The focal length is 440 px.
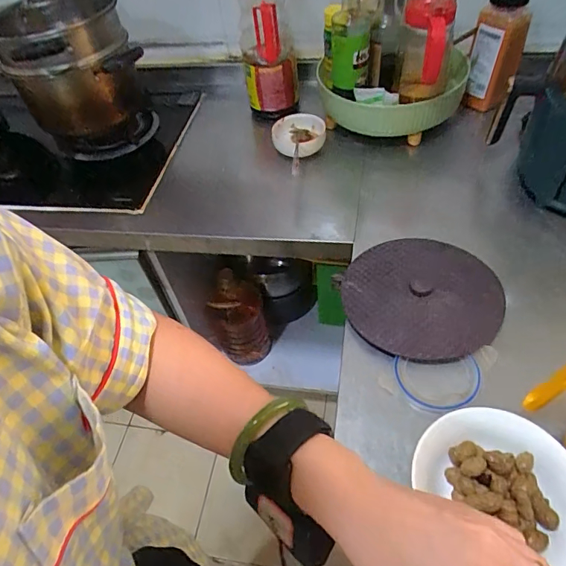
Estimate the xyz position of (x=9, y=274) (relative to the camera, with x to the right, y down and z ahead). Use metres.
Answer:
(-0.133, -0.004, 0.215)

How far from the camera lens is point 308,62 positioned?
3.511 ft

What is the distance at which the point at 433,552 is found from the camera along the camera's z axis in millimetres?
229

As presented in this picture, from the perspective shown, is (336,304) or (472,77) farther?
(336,304)

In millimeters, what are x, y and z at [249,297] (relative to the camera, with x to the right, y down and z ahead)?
(-89, 39, 1193)

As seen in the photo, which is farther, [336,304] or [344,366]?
[336,304]

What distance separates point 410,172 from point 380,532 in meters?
0.69

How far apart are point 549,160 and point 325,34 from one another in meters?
0.50

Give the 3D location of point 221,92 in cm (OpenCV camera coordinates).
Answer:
(-15.2, -46.9, 109.0)

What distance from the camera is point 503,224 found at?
0.75 meters

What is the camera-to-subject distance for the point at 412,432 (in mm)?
494

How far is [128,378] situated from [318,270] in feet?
3.43

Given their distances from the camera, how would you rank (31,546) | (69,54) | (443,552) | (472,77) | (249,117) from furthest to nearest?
(249,117), (472,77), (69,54), (443,552), (31,546)

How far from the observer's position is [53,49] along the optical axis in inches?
29.70

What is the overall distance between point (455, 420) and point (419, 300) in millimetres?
181

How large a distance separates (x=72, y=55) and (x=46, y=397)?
2.373ft

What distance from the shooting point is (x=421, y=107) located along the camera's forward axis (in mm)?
844

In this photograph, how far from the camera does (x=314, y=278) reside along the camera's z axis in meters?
1.34

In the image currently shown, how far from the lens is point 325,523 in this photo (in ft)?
0.85

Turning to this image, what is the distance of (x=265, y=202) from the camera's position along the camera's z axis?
1080 mm

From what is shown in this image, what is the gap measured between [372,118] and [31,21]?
2.140ft

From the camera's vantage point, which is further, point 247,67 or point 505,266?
point 247,67

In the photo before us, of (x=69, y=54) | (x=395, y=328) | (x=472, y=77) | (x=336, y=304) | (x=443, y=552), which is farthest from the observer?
(x=336, y=304)
